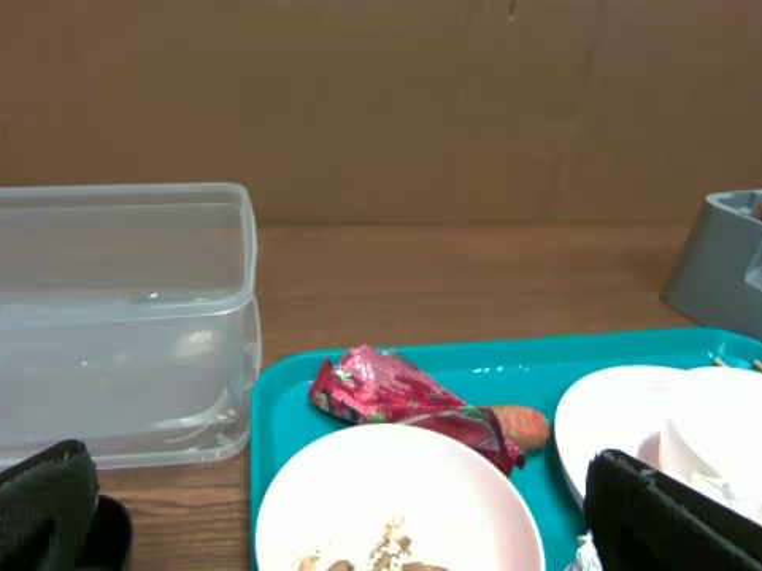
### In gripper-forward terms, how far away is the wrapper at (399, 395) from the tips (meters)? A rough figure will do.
about 0.18 meters

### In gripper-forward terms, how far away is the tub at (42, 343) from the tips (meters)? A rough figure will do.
about 0.15 meters

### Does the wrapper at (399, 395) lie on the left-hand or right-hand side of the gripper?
right

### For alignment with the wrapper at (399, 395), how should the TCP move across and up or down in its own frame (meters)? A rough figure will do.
right 0.03 meters / down 0.13 meters

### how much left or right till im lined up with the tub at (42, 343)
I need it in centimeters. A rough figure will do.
left 15 centimeters

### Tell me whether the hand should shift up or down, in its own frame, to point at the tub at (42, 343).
down

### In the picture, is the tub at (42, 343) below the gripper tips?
no

